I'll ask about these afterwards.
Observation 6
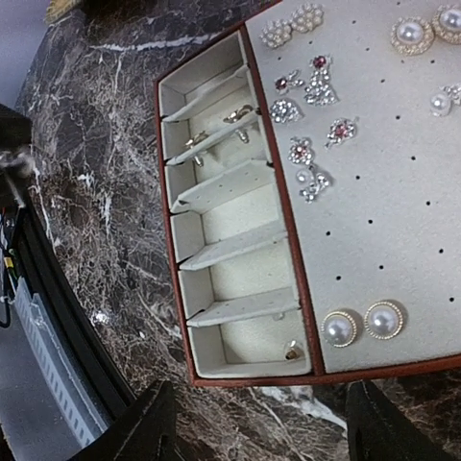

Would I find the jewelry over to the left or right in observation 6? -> Right
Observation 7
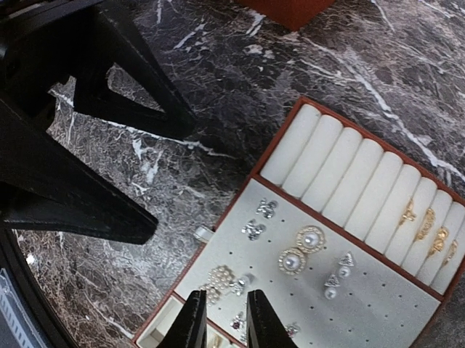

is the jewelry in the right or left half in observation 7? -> Right
